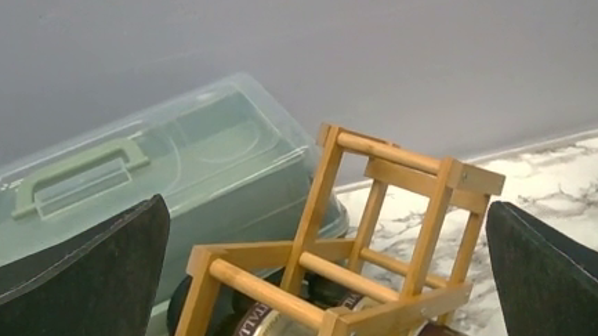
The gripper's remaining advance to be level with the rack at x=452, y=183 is 14.9 centimeters.
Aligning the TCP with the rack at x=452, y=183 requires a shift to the right.
